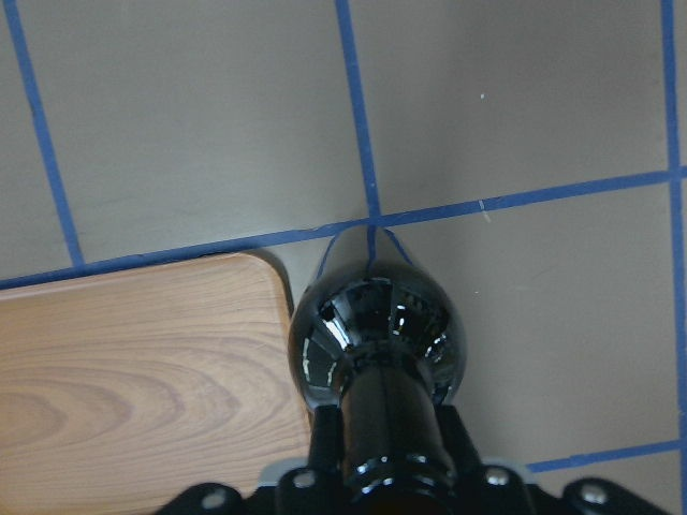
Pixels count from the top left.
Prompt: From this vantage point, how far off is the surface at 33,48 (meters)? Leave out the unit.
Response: 0.372

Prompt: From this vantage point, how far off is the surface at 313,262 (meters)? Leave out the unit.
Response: 0.406

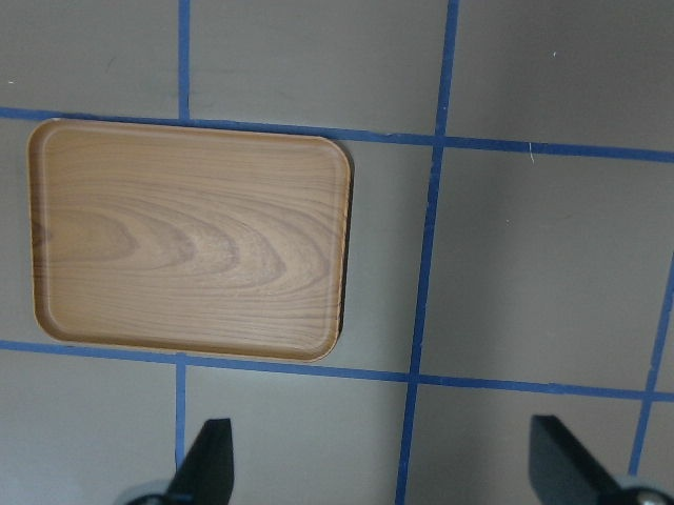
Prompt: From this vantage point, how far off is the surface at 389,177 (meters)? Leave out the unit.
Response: 0.468

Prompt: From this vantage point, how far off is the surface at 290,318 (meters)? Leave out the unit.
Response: 0.495

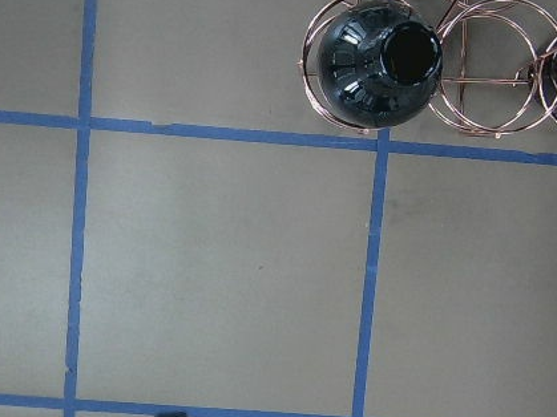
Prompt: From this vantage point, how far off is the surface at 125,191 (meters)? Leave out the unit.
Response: 0.519

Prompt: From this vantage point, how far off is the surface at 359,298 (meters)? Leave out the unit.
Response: 0.518

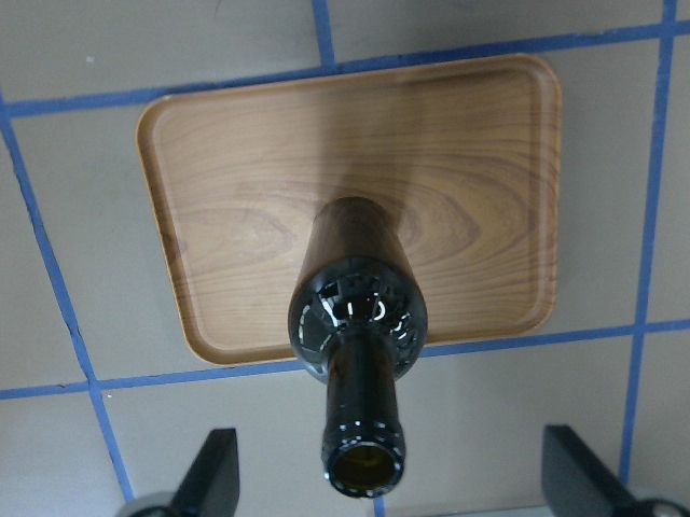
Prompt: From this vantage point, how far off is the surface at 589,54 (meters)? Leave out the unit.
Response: 0.358

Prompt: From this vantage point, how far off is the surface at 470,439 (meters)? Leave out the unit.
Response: 0.474

